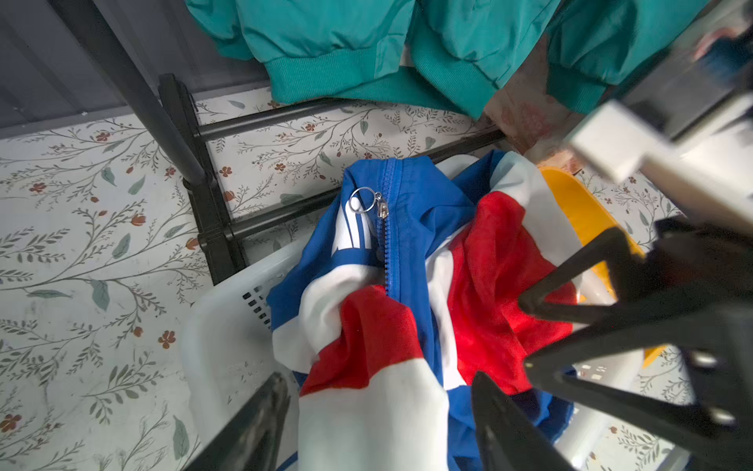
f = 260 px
**Do we move right or left to line up with the white perforated plastic basket at <226, 352>?**
Left

**How much distance separates the camera from the white perforated plastic basket at <226, 352>?**
Roughly 0.223 m

